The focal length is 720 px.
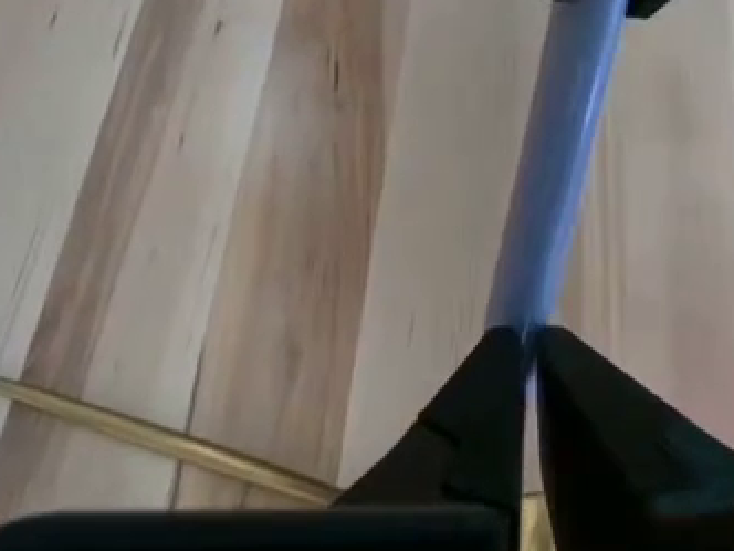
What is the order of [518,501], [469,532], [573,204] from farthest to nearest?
[573,204] > [518,501] > [469,532]

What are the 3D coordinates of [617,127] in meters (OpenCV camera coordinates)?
(0.094, -0.055, 0.257)

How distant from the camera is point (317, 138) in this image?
0.784ft

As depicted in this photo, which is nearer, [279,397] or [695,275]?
[279,397]

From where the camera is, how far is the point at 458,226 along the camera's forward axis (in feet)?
0.78

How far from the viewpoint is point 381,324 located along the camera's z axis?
0.22m

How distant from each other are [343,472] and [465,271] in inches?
2.86

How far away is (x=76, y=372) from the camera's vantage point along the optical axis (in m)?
0.21

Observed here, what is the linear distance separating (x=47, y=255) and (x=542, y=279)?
0.536 ft

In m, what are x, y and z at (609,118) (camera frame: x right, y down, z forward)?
(0.091, -0.059, 0.257)

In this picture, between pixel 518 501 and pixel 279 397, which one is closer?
pixel 518 501

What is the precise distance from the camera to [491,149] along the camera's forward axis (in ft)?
0.81

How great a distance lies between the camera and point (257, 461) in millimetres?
207

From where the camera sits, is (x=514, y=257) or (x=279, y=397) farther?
(x=279, y=397)

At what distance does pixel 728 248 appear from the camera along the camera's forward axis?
0.25m

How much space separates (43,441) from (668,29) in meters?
0.26

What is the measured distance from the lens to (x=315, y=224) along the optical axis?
9.07 inches

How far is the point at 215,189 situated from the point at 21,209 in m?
0.05

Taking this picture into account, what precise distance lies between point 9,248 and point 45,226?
0.01 metres

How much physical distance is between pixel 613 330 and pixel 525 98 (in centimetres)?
9.0

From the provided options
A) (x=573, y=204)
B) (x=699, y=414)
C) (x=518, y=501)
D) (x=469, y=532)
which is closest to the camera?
(x=469, y=532)

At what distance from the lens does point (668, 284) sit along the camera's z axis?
241 mm

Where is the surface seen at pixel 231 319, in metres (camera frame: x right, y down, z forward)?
(-0.039, 0.013, 0.219)
